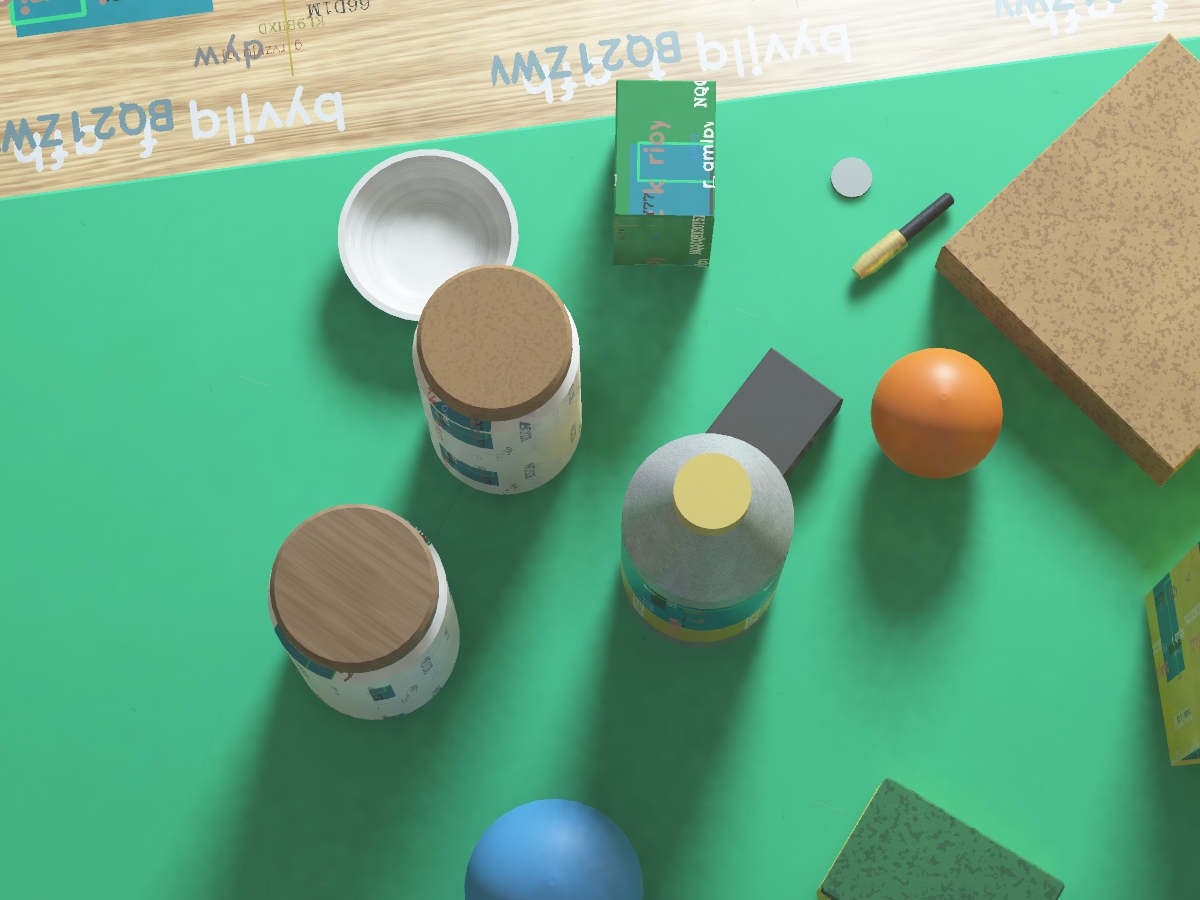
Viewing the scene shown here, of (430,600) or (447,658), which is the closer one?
(430,600)

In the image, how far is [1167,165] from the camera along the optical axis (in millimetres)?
1274

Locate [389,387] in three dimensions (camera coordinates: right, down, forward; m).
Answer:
(-0.093, -0.028, 1.284)

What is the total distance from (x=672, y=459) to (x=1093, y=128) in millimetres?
271

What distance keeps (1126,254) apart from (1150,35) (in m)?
0.838

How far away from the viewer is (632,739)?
49.09 inches

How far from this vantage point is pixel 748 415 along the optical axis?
1.259 meters

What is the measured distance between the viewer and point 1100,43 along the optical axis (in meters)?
2.058

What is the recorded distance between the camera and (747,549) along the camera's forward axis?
1137 mm

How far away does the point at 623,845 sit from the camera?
3.881ft

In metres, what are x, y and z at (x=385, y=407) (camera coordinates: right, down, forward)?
(-0.095, -0.019, 1.282)

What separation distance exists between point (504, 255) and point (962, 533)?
236 millimetres

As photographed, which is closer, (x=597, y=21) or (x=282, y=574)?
(x=282, y=574)

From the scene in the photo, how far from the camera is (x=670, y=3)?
206.6cm

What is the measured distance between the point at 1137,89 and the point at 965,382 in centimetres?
16.5

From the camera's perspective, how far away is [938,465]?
123.4cm
